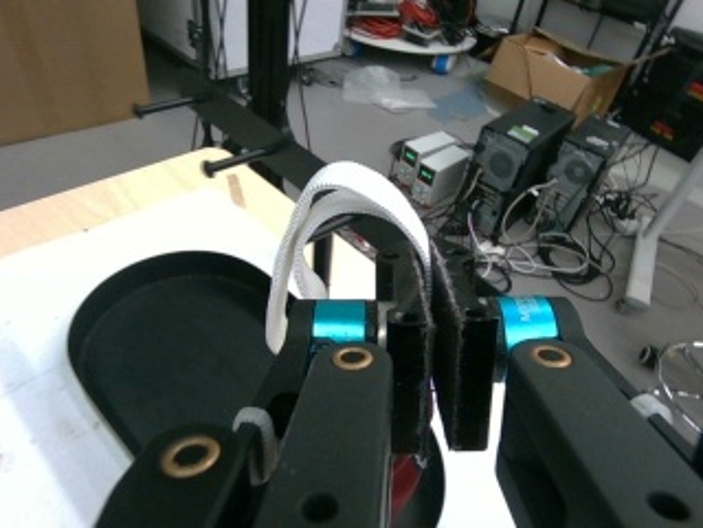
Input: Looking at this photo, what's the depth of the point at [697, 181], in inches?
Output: 56.6 in
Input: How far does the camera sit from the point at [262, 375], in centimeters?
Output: 36.5 cm
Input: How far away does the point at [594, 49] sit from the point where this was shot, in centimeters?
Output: 272.9 cm
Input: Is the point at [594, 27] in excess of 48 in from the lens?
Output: yes
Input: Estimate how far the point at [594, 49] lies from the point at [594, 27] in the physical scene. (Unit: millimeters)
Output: 118 mm
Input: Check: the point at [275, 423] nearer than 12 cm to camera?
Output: yes
